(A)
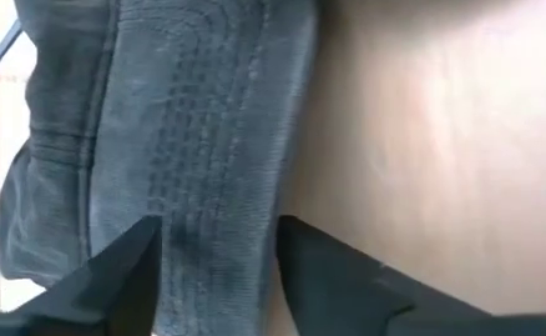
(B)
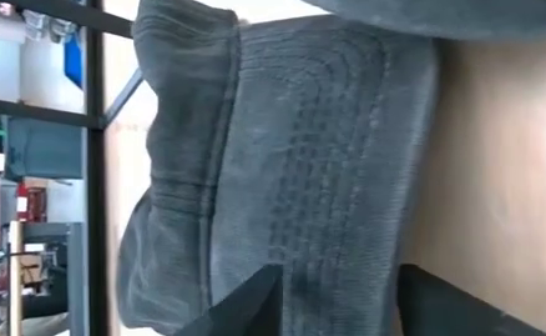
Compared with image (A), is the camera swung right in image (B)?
no
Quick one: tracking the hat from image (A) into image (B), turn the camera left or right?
right
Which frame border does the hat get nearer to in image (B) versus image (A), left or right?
right
